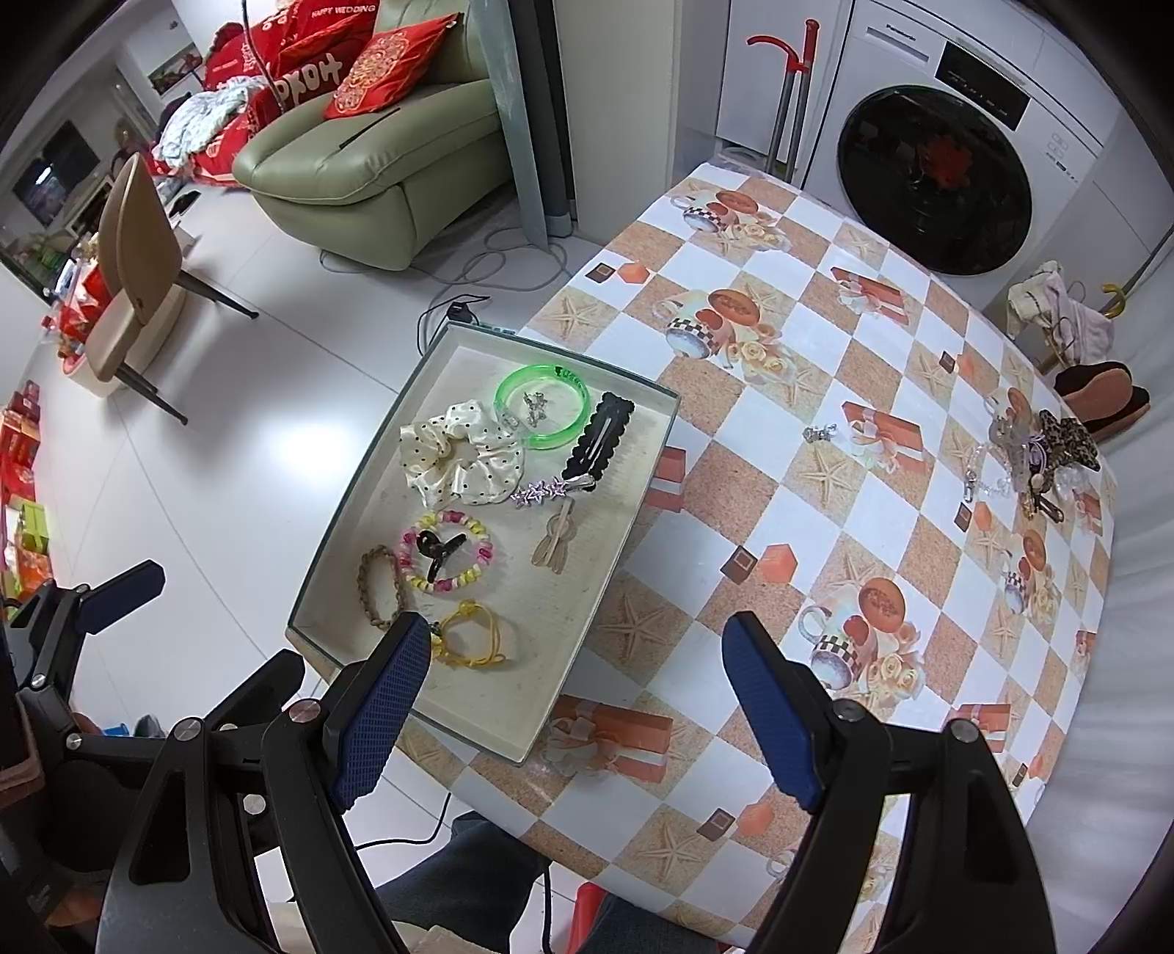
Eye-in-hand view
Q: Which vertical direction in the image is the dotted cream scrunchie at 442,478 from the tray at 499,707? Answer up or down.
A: up
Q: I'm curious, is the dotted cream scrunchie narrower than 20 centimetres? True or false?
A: true
